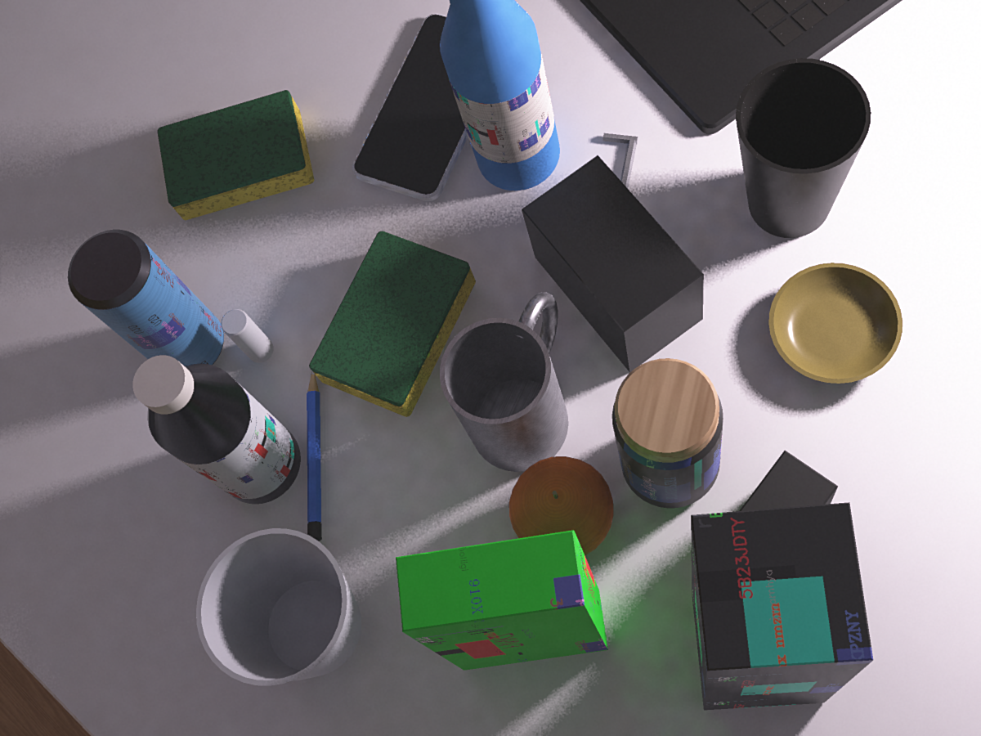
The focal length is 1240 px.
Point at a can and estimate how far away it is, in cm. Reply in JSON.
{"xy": [143, 299], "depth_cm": 75.2}
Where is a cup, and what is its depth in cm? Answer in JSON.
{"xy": [277, 609], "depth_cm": 79.4}
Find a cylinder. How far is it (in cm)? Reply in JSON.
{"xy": [247, 335], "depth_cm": 81.7}
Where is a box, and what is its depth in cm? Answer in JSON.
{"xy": [503, 601], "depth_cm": 60.2}
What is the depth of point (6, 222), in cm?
93.1
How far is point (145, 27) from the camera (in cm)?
97.3
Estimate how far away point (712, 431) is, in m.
0.675
